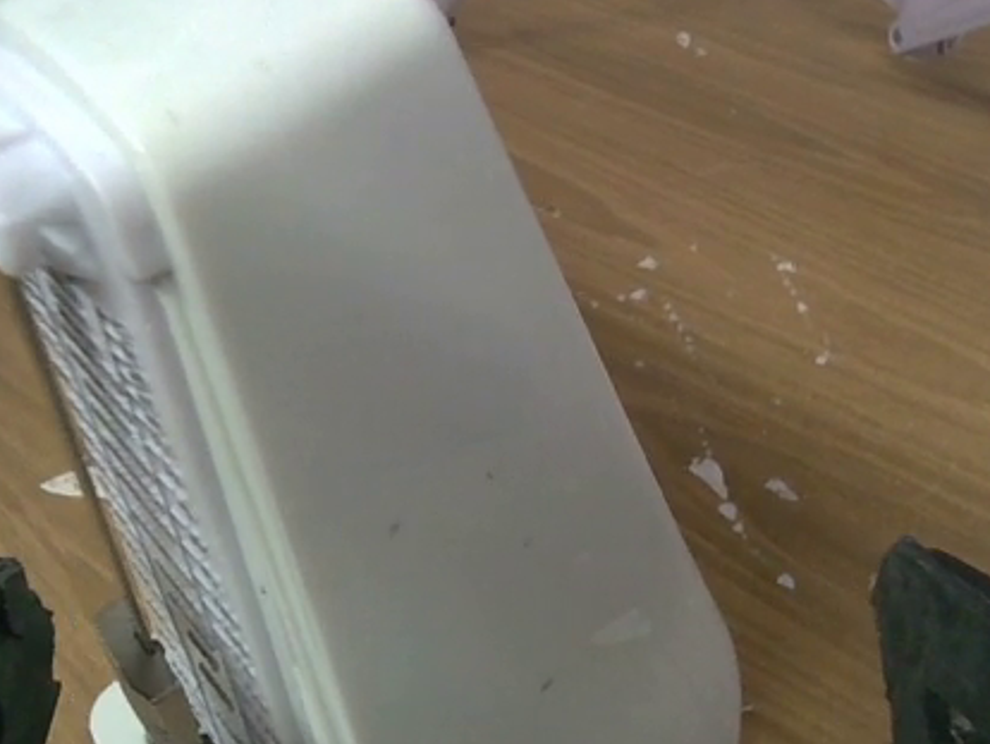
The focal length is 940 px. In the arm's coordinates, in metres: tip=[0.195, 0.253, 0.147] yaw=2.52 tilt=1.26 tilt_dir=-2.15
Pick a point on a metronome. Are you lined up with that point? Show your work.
Metronome: pixel (386, 431)
Spot straight below the gripper: (465, 610)
Offset right in the image ~ -0.003 m
Offset up in the image ~ 0.003 m
Image right, in the arm's axes = (cos(yaw), sin(yaw)) = (cos(2.52), sin(2.52)) = (-0.813, 0.582)
Image up, in the arm's axes = (-sin(yaw), cos(yaw)) = (-0.582, -0.813)
Move = offset right * image right + offset up * image up = -0.003 * (-0.813, 0.582) + 0.003 * (-0.582, -0.813) = (0.001, -0.004) m
Goal = tip + move = (0.195, 0.253) + (0.001, -0.004) = (0.196, 0.249) m
Distance to move = sqrt(0.001**2 + (-0.004)**2) = 0.004 m
Lined up (within 0.02 m)? 0.004 < 0.02, so yes
